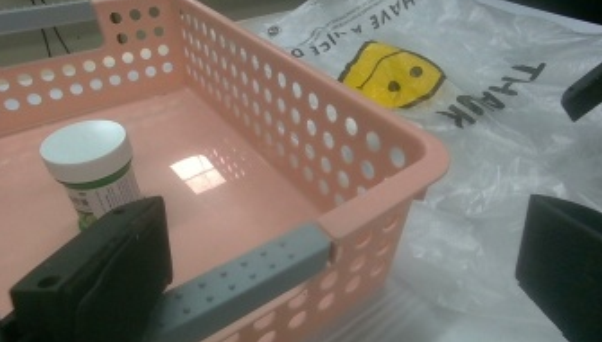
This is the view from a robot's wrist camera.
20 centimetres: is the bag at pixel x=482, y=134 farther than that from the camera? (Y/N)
Y
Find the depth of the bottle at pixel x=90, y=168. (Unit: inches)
about 7.4 inches
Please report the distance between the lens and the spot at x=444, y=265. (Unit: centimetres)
about 20.9 centimetres
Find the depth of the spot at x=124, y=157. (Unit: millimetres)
about 202 millimetres
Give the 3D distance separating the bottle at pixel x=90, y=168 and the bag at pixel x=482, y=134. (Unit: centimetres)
about 27.1 centimetres
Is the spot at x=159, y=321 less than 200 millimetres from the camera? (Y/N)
Y
